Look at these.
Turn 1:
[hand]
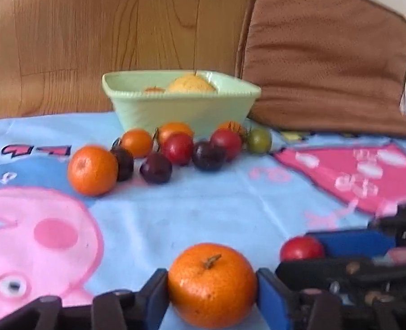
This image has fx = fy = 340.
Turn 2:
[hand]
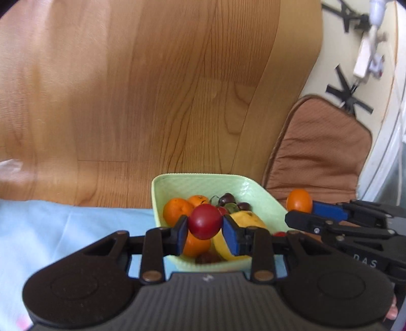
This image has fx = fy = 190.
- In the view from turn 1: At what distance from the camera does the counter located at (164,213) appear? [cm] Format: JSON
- {"answer_cm": 23.1}
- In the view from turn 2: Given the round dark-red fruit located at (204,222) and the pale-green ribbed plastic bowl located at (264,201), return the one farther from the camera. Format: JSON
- {"answer": "pale-green ribbed plastic bowl"}
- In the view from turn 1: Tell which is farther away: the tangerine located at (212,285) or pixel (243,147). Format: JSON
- {"answer": "pixel (243,147)"}
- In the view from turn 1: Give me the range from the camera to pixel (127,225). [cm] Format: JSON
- {"answer_cm": 21.5}
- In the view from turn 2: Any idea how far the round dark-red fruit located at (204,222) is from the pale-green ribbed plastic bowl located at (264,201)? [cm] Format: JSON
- {"answer_cm": 16.8}
